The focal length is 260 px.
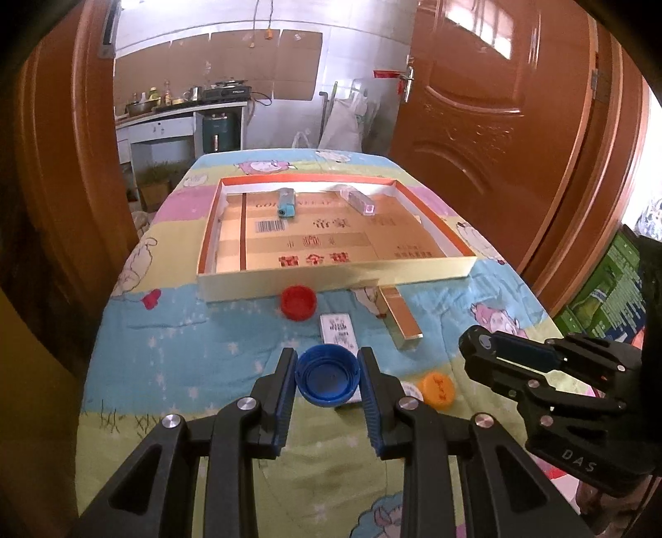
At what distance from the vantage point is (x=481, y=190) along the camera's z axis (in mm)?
621

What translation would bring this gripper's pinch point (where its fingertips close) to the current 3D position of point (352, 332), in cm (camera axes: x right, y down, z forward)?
(1.9, -0.1, 6.6)

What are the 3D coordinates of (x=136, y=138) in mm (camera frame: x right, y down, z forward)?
(-1274, -1002, 1092)

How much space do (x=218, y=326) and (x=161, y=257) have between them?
0.13 metres

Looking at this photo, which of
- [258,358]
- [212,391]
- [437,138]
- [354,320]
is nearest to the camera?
[212,391]

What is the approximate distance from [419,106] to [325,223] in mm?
887

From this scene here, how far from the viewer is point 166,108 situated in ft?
3.44

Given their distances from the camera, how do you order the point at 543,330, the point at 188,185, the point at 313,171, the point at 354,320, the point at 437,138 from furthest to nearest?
1. the point at 437,138
2. the point at 313,171
3. the point at 188,185
4. the point at 543,330
5. the point at 354,320

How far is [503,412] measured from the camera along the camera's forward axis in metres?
0.16

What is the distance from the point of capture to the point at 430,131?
772mm

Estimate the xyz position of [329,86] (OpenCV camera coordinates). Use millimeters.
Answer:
(3, -1684, 1616)

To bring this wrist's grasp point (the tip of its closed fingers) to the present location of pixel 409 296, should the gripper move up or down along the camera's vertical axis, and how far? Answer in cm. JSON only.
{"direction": "up", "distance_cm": 2.8}

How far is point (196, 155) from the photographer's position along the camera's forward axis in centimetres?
137.1

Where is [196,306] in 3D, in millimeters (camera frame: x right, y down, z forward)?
(-116, 15, 202)

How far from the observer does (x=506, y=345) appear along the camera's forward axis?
14.1 cm

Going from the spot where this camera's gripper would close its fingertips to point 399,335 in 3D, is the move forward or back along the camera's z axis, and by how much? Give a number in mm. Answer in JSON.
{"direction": "forward", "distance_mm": 66}

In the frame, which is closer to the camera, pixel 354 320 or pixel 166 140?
pixel 354 320

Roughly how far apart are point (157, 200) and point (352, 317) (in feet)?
6.33

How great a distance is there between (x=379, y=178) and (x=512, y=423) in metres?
0.41

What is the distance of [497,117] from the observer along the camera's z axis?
47.5cm

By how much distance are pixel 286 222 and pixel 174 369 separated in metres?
0.22

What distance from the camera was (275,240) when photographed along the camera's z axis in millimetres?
281

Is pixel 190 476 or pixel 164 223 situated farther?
pixel 164 223

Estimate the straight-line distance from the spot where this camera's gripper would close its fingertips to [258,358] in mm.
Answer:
74

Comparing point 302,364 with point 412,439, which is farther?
point 302,364

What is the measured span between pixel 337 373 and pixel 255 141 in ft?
6.97

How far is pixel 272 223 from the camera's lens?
0.30 meters
